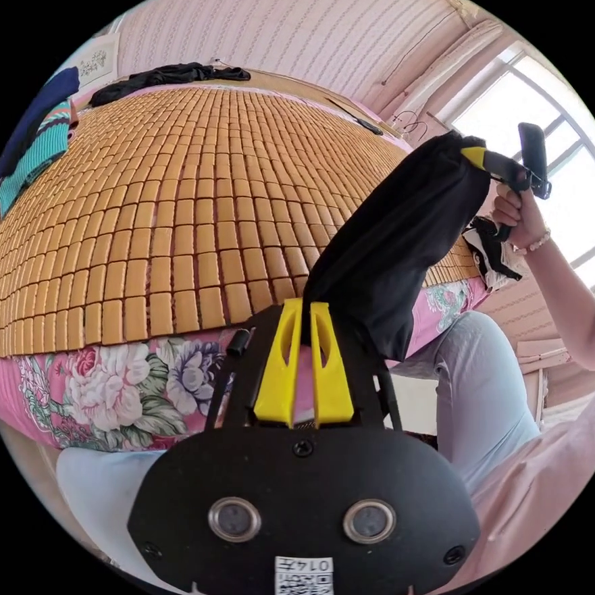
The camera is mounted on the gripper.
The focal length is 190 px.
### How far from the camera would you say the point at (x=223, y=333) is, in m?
0.176 meters

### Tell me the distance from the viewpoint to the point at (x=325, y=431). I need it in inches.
1.9 inches

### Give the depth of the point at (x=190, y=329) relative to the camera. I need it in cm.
16.4 centimeters

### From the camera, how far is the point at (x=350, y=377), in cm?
7.2 centimeters

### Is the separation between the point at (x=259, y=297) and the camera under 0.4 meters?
yep

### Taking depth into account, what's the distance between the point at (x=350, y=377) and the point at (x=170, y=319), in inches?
6.7 inches

